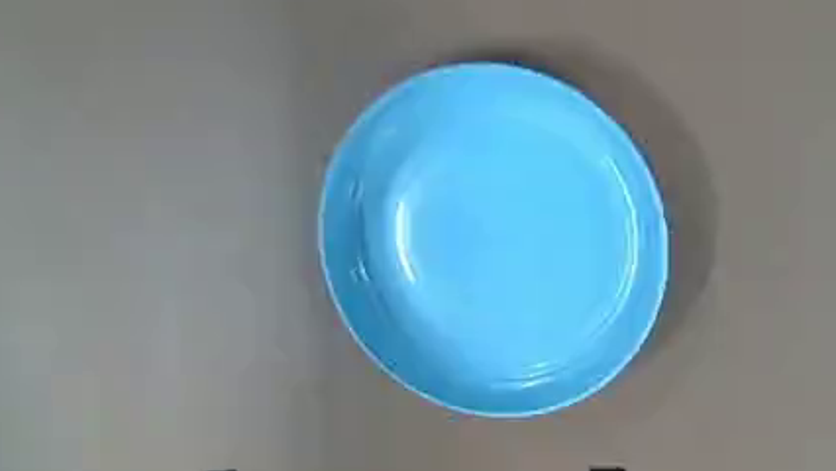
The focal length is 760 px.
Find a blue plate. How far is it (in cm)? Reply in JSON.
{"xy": [495, 228], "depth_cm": 42.2}
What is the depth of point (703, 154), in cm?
37.9
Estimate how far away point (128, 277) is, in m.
0.522
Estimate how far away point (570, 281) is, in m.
0.413
